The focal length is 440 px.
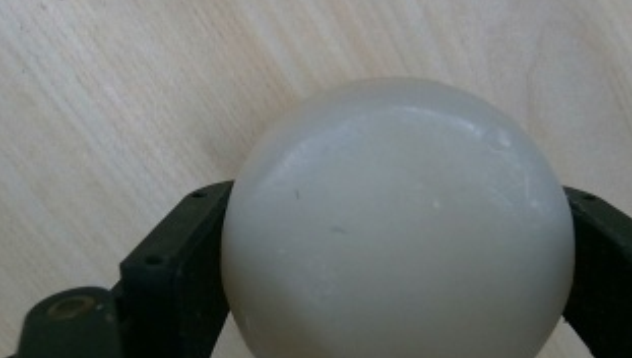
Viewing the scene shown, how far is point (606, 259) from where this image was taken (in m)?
0.07

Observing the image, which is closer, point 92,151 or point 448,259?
point 448,259

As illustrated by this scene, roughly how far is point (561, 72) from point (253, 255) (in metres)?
0.10

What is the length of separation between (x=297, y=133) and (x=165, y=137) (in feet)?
0.20

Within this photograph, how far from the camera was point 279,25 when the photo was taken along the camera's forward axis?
0.12m

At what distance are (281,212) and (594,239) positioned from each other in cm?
5.5

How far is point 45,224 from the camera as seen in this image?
124 mm

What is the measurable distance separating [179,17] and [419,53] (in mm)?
63

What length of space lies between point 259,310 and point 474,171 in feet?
0.14

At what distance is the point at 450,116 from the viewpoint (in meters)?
0.07

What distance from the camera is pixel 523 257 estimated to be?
72 mm

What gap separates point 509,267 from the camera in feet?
0.24

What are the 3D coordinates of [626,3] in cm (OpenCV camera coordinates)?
(8.7, -4.9, 11.7)

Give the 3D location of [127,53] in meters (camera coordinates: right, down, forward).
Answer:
(-0.048, -0.032, 0.117)

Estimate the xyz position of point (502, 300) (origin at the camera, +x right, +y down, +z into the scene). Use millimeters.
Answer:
(32, 21, 74)

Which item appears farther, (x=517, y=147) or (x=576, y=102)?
(x=576, y=102)

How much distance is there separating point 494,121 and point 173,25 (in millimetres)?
85

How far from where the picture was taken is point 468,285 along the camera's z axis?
0.238 feet

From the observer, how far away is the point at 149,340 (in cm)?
6.9

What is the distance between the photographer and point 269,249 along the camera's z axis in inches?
2.94

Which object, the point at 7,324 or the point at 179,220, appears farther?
the point at 7,324
